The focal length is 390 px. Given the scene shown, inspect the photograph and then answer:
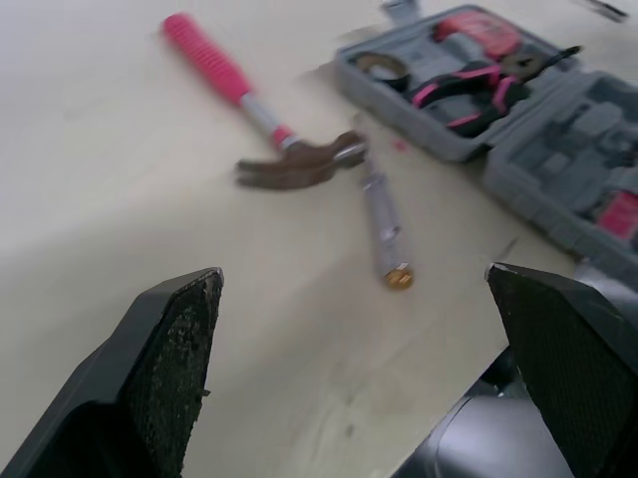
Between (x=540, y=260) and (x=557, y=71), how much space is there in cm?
19.1

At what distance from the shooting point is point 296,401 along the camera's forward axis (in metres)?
0.15

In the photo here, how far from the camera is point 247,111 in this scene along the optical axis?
9.47 inches

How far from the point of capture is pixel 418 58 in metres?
0.30

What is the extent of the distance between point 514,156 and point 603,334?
0.621ft

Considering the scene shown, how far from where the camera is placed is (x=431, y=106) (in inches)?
10.31

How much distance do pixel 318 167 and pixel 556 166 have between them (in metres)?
0.15

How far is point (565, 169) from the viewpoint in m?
0.24

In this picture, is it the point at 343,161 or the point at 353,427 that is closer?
the point at 353,427

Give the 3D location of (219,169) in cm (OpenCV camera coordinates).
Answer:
(-5.5, -3.6, 21.2)

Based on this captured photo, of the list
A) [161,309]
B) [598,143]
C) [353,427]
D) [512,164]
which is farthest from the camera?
[598,143]

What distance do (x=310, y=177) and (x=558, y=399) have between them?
0.16 m

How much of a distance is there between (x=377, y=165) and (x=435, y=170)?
0.120ft

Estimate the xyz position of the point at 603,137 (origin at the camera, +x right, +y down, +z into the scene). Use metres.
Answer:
(0.194, -0.068, 0.269)

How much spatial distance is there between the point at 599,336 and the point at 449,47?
0.31 m

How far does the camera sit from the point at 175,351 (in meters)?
0.07

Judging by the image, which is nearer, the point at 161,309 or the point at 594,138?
the point at 161,309

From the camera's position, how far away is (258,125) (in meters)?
0.24

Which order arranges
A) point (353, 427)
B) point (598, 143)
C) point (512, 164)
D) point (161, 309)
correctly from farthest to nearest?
point (598, 143)
point (512, 164)
point (353, 427)
point (161, 309)

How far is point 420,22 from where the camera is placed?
329mm

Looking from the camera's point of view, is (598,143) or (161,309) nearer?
(161,309)

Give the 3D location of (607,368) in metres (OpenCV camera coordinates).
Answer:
(0.045, 0.021, 0.062)

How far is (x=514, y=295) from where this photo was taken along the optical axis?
92 mm
